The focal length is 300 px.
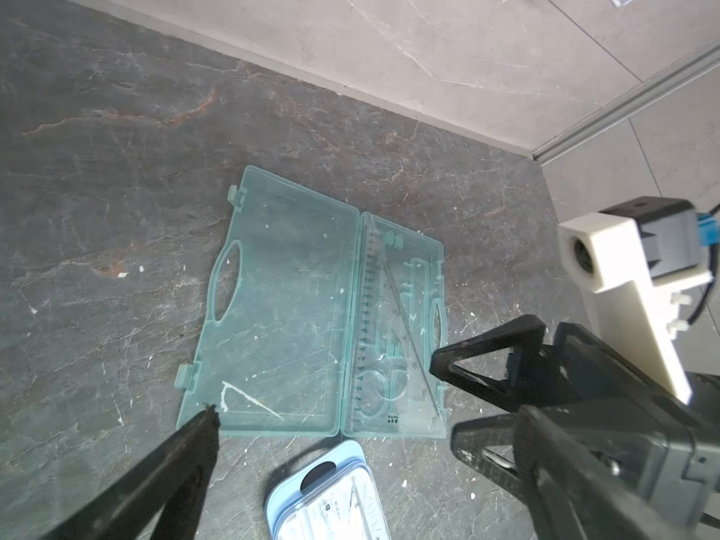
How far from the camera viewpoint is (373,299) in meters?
0.39

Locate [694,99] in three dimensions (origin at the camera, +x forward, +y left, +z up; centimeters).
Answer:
(55.8, -64.7, 30.8)

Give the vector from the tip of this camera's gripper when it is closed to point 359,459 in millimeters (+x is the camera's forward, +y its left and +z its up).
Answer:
(222, 3, -136)

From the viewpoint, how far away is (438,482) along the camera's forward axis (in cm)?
37.5

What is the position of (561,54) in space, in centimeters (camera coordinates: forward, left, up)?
(49.8, -34.7, 34.7)

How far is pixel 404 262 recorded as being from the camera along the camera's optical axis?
0.43 meters

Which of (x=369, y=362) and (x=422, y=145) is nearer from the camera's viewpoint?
(x=369, y=362)

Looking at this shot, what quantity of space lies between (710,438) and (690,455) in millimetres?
11

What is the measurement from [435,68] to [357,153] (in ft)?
0.68

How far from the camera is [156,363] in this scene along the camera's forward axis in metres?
0.27

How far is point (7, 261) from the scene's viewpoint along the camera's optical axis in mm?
237

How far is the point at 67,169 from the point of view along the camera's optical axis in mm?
268

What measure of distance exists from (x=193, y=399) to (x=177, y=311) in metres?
0.07

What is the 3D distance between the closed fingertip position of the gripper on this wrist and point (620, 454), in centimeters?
11.2

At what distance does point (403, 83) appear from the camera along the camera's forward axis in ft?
1.67

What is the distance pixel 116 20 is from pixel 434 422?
56.6 centimetres

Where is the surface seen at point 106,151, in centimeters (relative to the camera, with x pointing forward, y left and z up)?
(28.5, 23.8, 10.5)

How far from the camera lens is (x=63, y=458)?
22.7cm

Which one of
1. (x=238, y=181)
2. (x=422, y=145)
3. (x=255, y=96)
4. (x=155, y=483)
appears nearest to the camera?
(x=155, y=483)

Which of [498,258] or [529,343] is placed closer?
[529,343]

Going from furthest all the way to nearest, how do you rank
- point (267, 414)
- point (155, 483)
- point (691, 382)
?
point (267, 414)
point (691, 382)
point (155, 483)

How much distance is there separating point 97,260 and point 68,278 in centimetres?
2.3

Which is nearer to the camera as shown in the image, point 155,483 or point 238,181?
point 155,483

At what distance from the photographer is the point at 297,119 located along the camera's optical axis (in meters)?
0.41

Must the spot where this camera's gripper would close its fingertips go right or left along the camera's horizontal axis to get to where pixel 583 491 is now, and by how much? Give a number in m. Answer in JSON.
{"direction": "right", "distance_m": 0.047}

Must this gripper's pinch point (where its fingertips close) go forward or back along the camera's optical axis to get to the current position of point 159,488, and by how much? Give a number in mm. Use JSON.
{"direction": "back", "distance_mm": 26}

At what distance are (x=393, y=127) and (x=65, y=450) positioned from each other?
1.688ft
